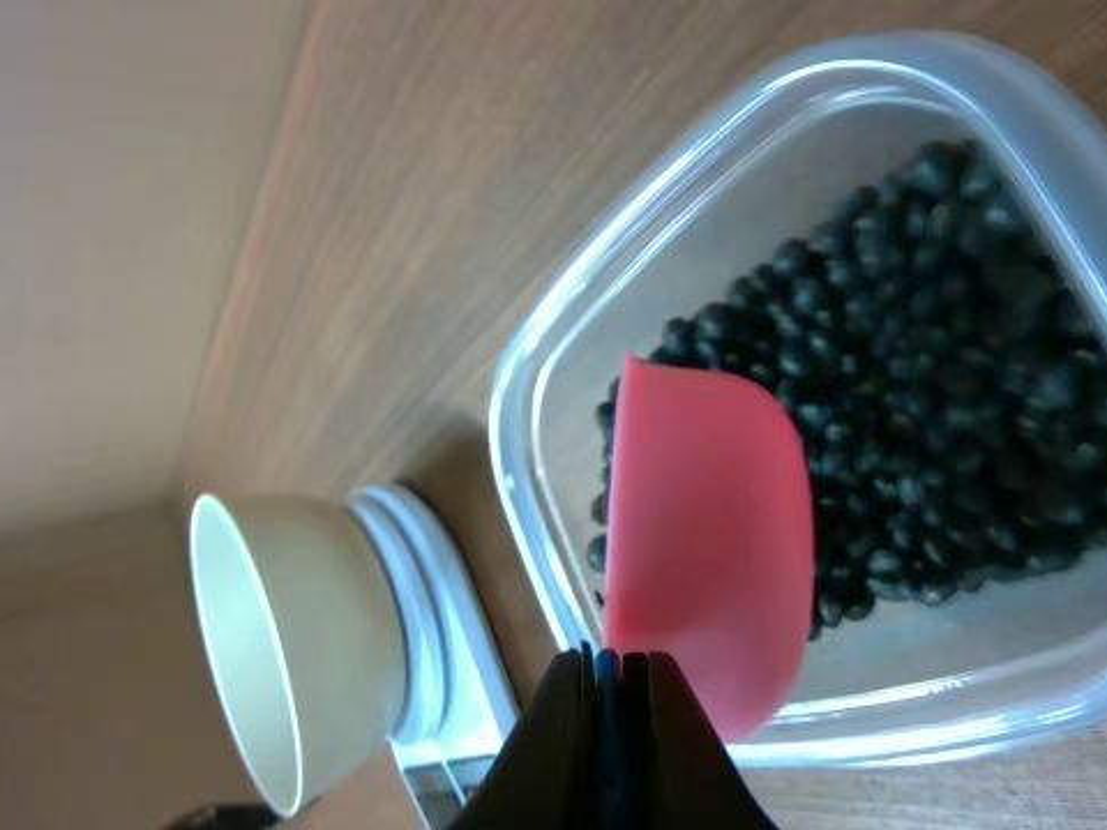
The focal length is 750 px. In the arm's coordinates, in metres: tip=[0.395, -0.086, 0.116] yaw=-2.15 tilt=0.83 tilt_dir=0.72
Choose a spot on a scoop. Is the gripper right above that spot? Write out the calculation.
Scoop: at (750, 556)
Spot straight below the gripper: (780, 598)
Offset right in the image: about -0.006 m
Offset up in the image: about 0.005 m
Image right, in the arm's axes = (cos(yaw), sin(yaw)) = (cos(-2.15), sin(-2.15)) = (-0.547, -0.837)
Image up, in the arm's axes = (-sin(yaw), cos(yaw)) = (0.837, -0.547)
Move = offset right * image right + offset up * image up = -0.006 * (-0.547, -0.837) + 0.005 * (0.837, -0.547) = (0.007, 0.002) m
Goal = tip + move = (0.395, -0.086) + (0.007, 0.002) = (0.402, -0.084) m
Length of the move = sqrt(0.007^2 + 0.002^2) = 0.007 m
Lined up (within 0.02 m)? 0.007 < 0.02, so yes
